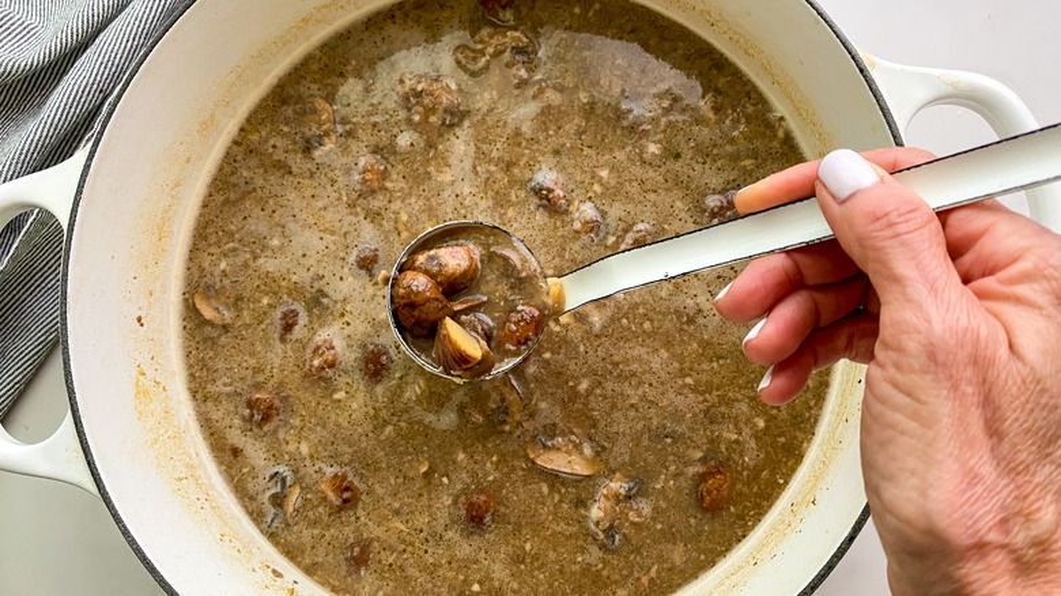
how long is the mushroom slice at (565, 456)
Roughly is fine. Around 3 centimetres.
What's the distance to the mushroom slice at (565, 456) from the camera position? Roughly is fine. Around 40 centimetres.
